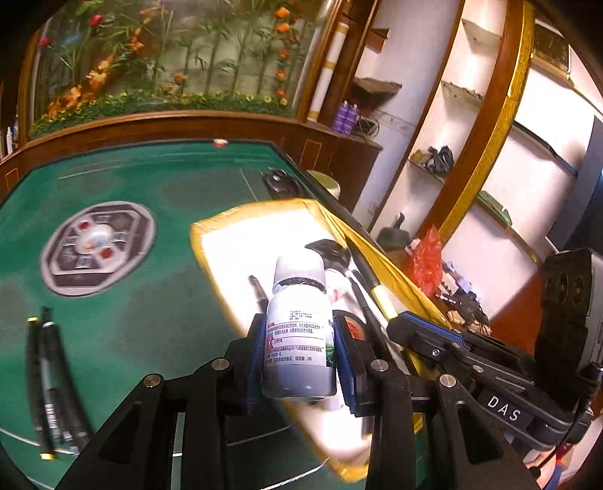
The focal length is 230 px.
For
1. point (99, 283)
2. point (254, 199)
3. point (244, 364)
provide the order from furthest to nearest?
point (254, 199), point (99, 283), point (244, 364)

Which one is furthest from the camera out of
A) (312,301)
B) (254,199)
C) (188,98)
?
(188,98)

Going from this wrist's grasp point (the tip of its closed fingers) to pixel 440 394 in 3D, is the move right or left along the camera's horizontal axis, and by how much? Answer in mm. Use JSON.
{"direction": "right", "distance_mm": 48}

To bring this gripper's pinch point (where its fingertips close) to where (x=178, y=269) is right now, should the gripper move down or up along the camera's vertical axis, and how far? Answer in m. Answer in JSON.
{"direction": "up", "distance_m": 0.024}

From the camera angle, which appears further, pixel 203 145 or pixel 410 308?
pixel 203 145

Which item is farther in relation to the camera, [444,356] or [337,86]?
[337,86]

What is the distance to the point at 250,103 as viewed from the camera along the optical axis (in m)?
1.102

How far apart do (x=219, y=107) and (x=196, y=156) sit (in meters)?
0.850

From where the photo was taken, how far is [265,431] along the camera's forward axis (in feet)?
0.483

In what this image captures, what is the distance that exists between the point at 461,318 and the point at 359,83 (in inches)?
58.35

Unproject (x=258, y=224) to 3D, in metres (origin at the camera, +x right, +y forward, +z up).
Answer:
(-0.051, 0.293, 0.046)

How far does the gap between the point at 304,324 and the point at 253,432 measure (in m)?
0.125

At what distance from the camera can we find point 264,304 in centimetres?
22.8

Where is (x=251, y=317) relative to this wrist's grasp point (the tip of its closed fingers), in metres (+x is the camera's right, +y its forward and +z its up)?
(-0.044, 0.085, -0.021)

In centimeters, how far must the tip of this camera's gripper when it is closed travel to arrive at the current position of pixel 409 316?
7.8

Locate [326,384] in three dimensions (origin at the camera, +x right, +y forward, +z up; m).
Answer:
(0.012, 0.085, -0.051)

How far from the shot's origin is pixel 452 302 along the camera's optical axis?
0.921 m

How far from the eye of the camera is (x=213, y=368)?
75 millimetres

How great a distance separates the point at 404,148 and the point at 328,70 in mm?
743

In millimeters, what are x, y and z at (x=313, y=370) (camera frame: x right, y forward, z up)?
(6, 86, -45)

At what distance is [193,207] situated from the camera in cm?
33.1

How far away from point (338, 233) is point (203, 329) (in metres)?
0.216

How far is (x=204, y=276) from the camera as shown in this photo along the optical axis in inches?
9.64

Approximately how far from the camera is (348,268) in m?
0.277

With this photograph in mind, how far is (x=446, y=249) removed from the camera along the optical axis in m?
1.104

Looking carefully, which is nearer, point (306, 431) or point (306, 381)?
point (306, 381)
